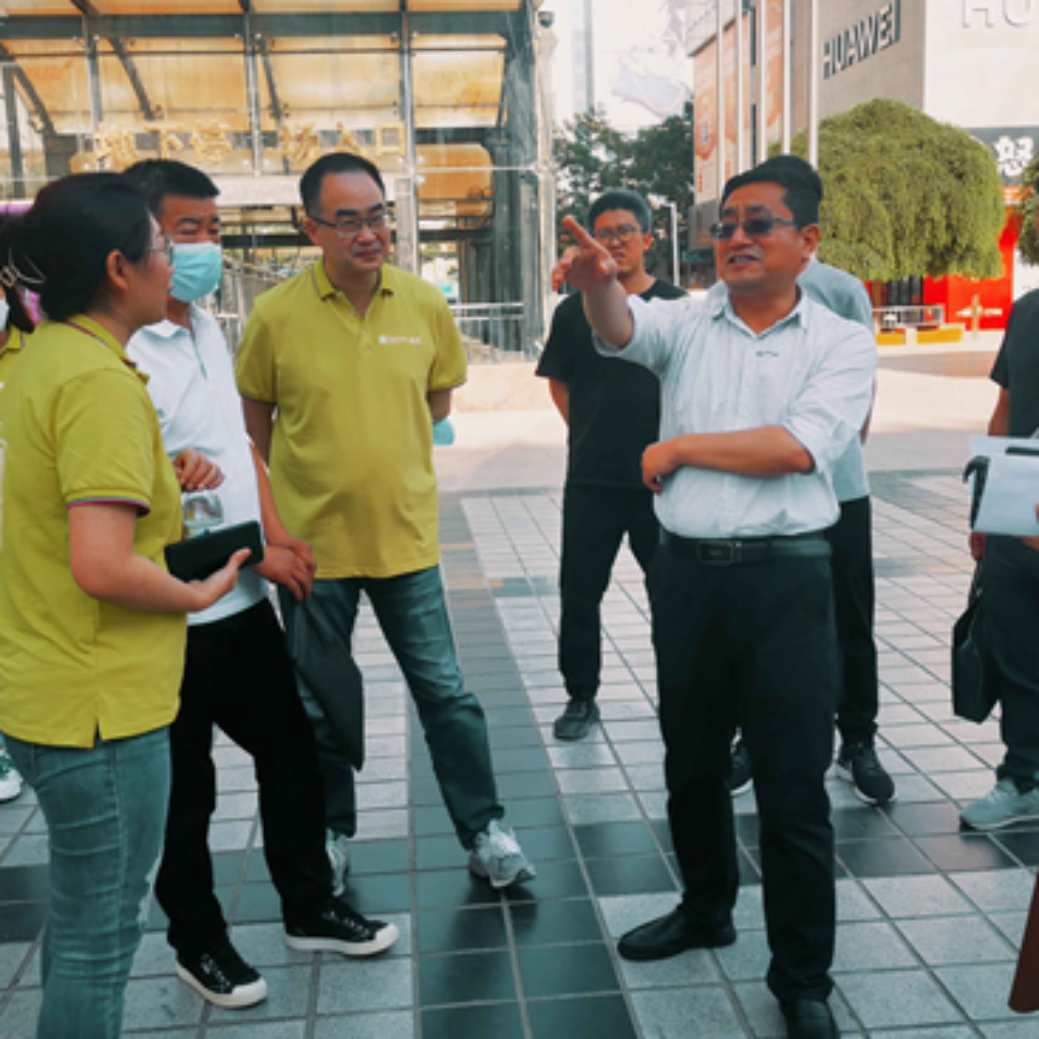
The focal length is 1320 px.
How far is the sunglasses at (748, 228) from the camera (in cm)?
254.0
